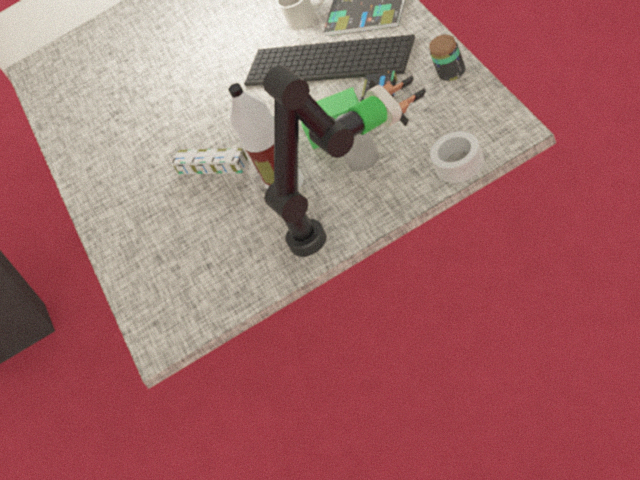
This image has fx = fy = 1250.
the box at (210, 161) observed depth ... 9.8 ft
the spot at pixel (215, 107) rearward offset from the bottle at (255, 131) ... 1.5 ft
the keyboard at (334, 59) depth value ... 10.2 ft
